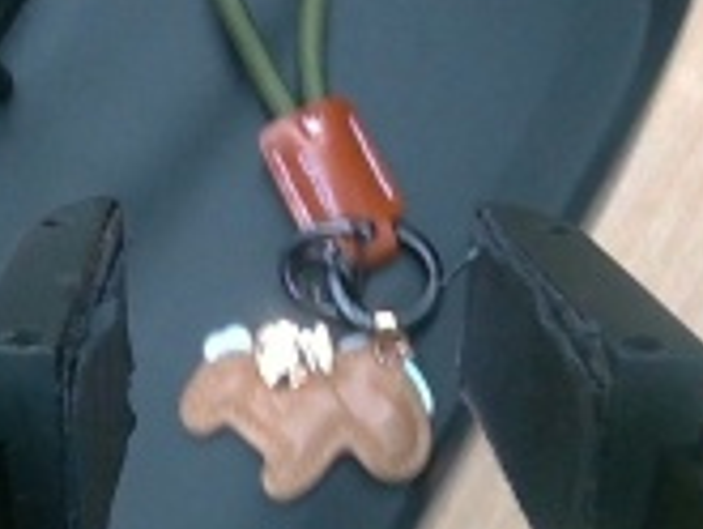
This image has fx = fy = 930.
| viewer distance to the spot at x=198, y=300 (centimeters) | 22 |
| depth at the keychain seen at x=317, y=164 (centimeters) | 22 |
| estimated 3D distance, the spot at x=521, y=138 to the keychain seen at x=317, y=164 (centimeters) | 5 |
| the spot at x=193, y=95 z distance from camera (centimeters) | 23 |
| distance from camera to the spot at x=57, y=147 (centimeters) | 23 |
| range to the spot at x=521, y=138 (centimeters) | 23 |
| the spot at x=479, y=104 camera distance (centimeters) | 24 |
